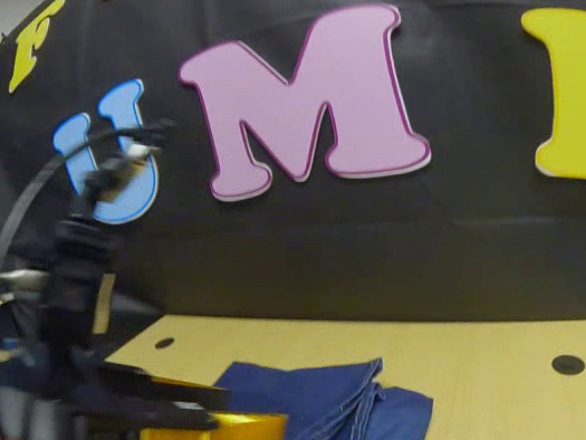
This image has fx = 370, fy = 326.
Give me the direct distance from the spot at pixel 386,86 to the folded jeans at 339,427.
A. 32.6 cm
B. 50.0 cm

B. 50.0 cm

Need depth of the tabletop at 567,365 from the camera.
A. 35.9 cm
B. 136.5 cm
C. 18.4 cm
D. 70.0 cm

A. 35.9 cm

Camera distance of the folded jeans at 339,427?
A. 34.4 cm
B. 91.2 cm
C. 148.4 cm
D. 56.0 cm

A. 34.4 cm

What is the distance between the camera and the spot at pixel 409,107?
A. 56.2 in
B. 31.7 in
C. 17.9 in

C. 17.9 in

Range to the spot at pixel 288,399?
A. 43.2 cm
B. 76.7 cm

A. 43.2 cm

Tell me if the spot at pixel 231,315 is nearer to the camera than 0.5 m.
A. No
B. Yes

A. No

